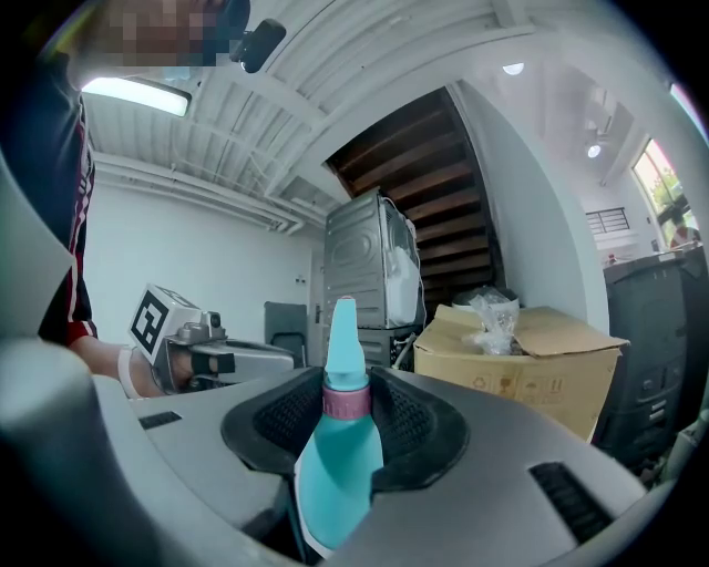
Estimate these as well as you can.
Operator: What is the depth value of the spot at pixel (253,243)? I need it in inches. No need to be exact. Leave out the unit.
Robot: 83
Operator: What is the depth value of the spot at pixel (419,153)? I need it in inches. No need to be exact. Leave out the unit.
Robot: 49
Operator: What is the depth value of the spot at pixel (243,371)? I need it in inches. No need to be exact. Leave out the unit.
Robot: 5
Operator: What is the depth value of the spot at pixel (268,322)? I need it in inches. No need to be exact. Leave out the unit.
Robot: 76
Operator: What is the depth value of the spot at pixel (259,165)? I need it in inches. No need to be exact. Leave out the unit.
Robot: 62
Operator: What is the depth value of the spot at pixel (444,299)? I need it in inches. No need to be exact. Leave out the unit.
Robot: 88
